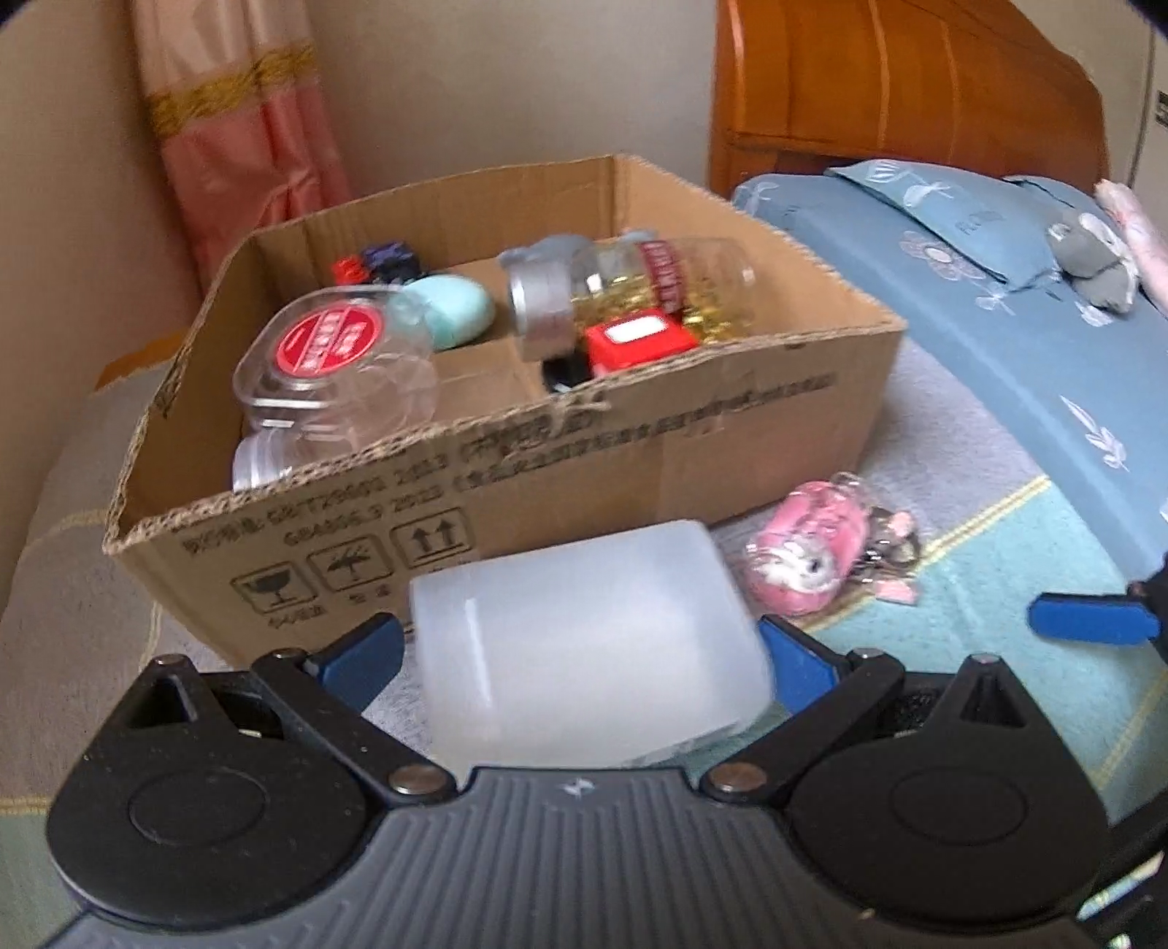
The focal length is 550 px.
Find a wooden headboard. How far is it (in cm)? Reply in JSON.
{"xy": [817, 84], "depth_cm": 72.0}
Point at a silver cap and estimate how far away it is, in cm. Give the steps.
Pixel: (537, 285)
Edge pixels: (513, 313), (572, 307)
Size in the image = √((572 - 513)² + (313 - 307)²) = 59 px
Actual size ≈ 2.1 cm
Distance = focal length × actual size / size in the image = 550 × 2.1 / 59 = 19.6 cm
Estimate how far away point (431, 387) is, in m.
0.210
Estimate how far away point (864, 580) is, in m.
0.175
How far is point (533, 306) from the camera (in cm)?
18.2
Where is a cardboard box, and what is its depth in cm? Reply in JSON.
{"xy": [712, 433], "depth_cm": 15.2}
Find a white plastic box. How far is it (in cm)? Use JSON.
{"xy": [614, 650], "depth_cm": 12.5}
